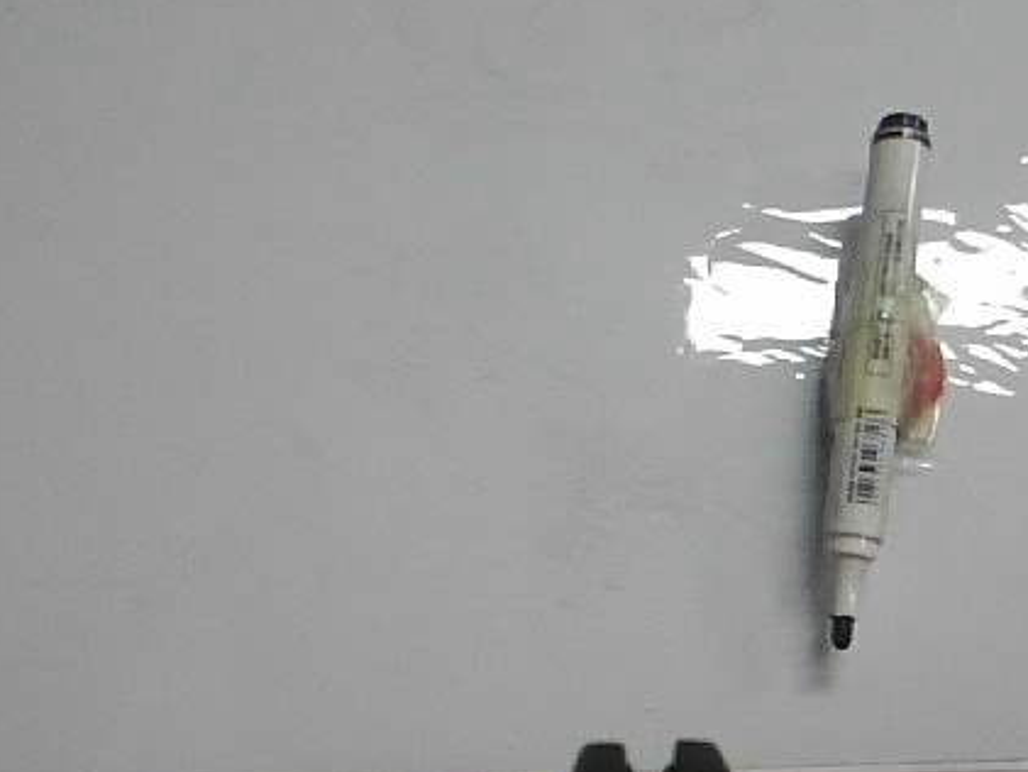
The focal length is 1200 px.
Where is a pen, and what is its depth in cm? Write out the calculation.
Pixel: (870, 362)
Edges: (832, 580), (921, 117)
Size in the image = √((921 − 832)² + (580 − 117)²) = 471 px
Physical size ≈ 12.2 cm
Depth = focal length × physical size / size in the image = 1200 × 12.2 / 471 = 31.1 cm
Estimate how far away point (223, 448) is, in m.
0.316
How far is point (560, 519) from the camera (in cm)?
31.0
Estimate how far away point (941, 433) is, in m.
0.318
